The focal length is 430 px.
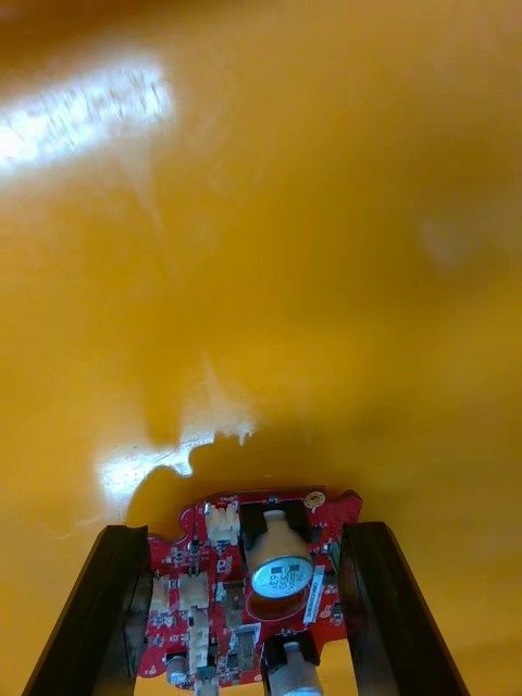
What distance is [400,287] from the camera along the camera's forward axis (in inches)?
3.95

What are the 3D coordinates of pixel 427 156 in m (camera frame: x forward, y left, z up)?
(0.088, -0.037, 0.038)

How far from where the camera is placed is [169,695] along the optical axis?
0.160 m

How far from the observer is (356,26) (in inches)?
3.10

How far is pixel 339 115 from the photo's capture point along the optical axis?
0.085 m

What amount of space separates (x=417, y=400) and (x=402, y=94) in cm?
7.3

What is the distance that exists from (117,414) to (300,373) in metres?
0.050

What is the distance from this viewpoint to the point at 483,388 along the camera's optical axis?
112mm

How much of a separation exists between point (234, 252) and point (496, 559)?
5.24 inches

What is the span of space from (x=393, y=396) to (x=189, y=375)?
0.054m

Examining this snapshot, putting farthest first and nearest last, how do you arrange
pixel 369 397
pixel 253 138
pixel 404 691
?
pixel 369 397
pixel 253 138
pixel 404 691

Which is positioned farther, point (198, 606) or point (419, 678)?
point (198, 606)

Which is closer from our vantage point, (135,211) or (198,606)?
(135,211)

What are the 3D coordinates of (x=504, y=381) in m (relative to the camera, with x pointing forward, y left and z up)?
(0.111, -0.067, -0.011)

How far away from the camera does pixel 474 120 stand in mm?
86

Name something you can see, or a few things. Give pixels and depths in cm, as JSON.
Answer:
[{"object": "round red circuit board", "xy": [257, 587], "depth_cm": 10.5}]

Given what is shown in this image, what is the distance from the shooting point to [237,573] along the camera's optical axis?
124mm

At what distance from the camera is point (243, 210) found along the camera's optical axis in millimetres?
92
